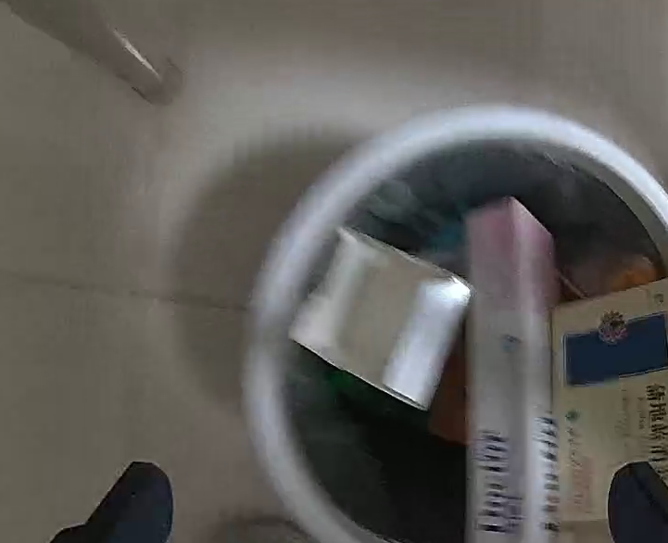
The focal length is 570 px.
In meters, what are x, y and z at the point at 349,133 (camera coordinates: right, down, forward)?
(0.013, -0.127, 0.519)

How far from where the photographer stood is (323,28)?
51.3cm

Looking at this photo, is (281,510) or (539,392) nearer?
(539,392)

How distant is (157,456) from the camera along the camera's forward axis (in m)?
0.518

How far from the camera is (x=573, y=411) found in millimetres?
258

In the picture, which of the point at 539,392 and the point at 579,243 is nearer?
the point at 539,392

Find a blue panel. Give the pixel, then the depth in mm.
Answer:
[629,352], 245 mm

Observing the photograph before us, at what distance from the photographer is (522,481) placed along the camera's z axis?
0.835 ft

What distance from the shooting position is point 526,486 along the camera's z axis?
253mm

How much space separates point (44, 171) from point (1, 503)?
0.351m

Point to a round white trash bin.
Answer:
(289,287)

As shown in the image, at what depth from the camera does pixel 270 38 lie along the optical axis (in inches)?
20.06

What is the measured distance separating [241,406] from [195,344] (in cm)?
7.2

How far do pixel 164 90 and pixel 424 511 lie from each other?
1.383ft

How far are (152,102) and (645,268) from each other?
43.6 centimetres

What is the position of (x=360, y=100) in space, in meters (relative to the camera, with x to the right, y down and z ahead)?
(0.023, -0.160, 0.518)

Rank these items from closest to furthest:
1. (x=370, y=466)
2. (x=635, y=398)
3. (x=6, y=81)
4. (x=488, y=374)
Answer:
(x=635, y=398) < (x=488, y=374) < (x=370, y=466) < (x=6, y=81)

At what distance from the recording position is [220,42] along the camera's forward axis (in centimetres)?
50.6

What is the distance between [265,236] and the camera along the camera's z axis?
51.7cm
